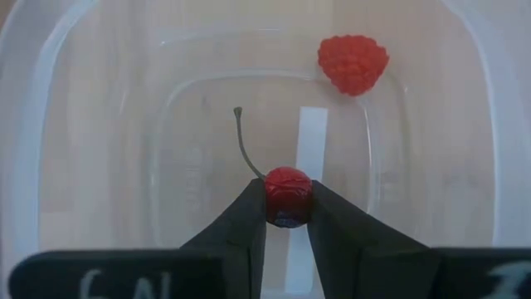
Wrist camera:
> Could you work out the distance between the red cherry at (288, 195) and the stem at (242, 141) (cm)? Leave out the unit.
4
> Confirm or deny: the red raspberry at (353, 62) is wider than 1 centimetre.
yes
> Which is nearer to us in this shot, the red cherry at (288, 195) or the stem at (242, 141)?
red cherry
